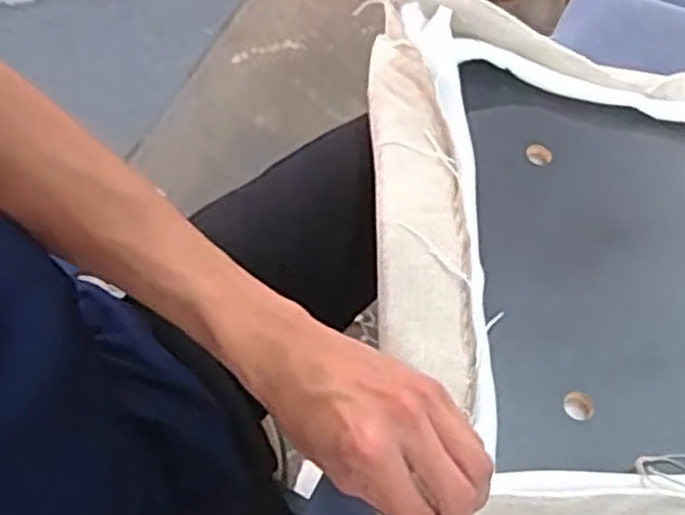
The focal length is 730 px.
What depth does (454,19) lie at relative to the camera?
24.33 inches

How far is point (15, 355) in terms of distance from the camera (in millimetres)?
362

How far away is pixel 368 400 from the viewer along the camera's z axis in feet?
1.114

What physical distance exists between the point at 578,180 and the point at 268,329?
30.1cm

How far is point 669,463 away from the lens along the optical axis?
416mm

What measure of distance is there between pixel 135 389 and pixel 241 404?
0.092 metres

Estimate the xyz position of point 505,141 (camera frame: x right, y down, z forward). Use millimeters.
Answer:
(130, -89, 582)

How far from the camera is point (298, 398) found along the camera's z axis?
0.361 m

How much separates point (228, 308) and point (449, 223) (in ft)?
0.633

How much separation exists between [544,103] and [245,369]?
36.6cm

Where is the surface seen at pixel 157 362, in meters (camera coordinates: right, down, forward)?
(-0.114, 0.071, 0.503)

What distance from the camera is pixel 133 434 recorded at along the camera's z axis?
449 mm

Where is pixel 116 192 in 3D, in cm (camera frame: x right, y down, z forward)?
(-10.6, -2.8, 40.7)

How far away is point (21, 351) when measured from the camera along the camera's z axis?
0.366 m

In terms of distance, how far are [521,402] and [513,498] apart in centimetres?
8.4

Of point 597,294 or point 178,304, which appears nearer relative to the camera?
point 178,304

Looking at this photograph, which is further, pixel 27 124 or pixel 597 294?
pixel 597 294

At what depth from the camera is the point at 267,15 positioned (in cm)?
196.6

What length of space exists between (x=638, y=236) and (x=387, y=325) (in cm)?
21.6

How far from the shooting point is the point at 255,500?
503mm
